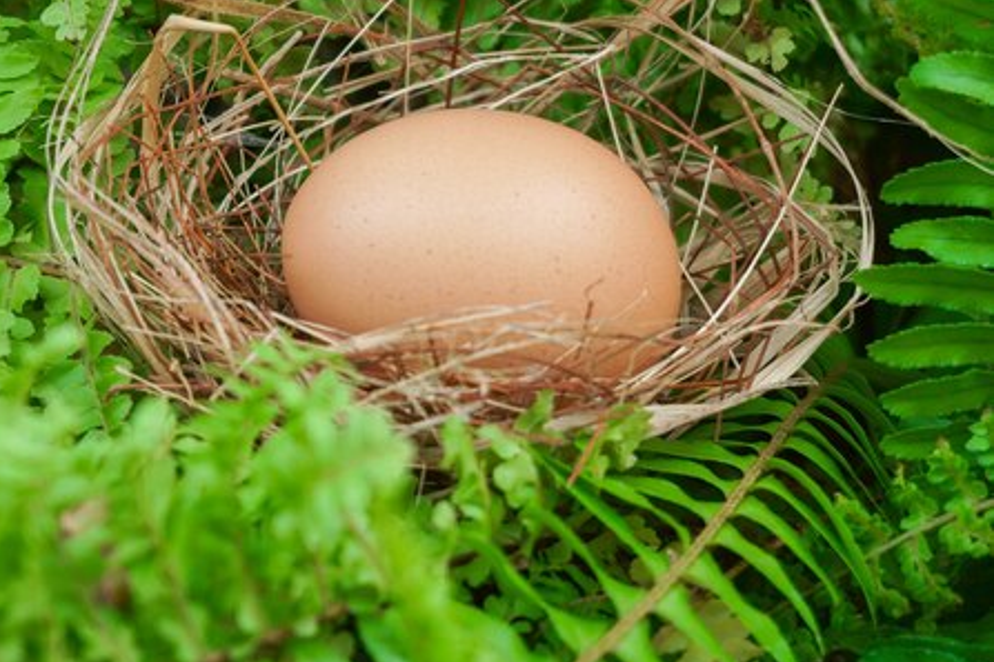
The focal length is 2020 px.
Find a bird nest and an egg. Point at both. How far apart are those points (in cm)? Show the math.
Bird nest: at (385, 61), depth ≈ 34.6 cm
Egg: at (488, 243), depth ≈ 29.4 cm
Offset in the image plane ≈ 3.4 cm
Depth offset = 34.6 − 29.4 = 5.2 cm
Distance = √(offset in the image plane² + depth offset²) = √(3.4² + 5.2²) = 6.2 cm
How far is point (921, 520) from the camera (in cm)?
27.8
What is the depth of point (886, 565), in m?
0.28
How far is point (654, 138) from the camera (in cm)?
34.5
